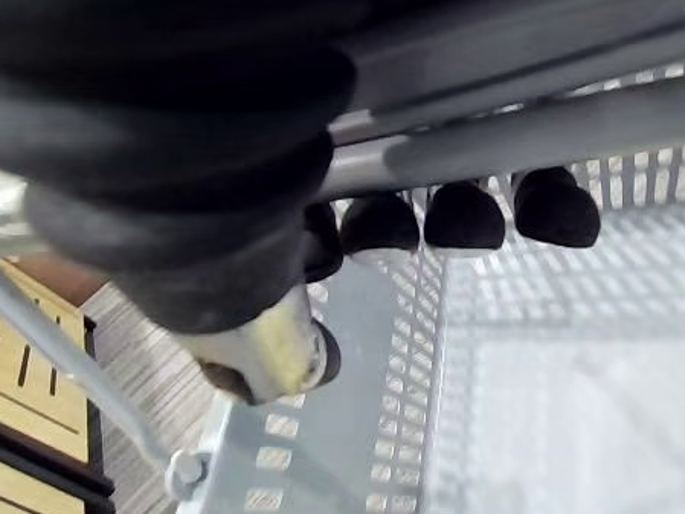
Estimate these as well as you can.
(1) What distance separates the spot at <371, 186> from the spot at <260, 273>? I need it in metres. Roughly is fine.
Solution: 0.03
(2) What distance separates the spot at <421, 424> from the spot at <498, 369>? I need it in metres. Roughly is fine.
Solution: 0.07
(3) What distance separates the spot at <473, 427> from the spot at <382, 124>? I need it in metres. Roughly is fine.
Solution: 0.28
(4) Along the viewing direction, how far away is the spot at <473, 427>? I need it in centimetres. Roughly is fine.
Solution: 31
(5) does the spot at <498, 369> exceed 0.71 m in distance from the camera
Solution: No
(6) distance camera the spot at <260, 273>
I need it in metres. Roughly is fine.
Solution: 0.07
